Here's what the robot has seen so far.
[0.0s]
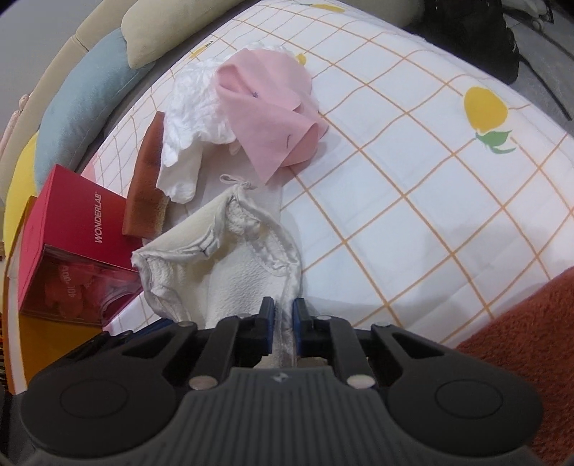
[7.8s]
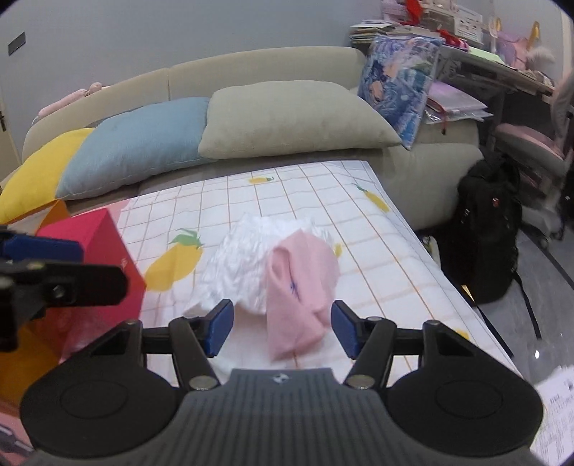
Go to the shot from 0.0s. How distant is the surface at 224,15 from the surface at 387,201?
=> about 513mm
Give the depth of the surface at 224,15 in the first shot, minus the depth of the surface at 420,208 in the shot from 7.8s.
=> -322mm
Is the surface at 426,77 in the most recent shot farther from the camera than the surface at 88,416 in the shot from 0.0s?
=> yes
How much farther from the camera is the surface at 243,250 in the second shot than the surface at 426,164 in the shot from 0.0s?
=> 85mm
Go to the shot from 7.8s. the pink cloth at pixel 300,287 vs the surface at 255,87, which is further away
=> the surface at 255,87
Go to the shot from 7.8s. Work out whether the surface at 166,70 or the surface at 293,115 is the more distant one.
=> the surface at 166,70
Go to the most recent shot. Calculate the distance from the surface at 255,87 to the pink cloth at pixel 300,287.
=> about 686mm
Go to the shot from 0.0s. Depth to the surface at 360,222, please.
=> about 170mm
